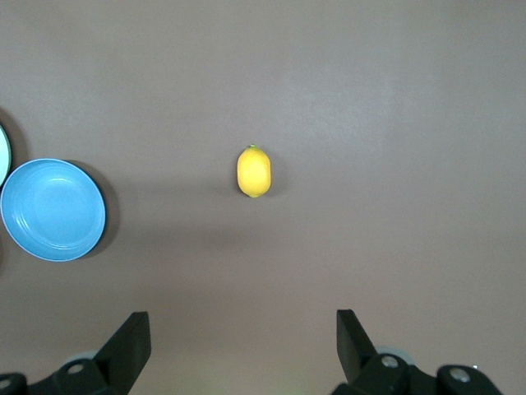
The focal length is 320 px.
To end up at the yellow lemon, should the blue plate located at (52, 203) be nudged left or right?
right

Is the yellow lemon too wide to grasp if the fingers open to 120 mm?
no

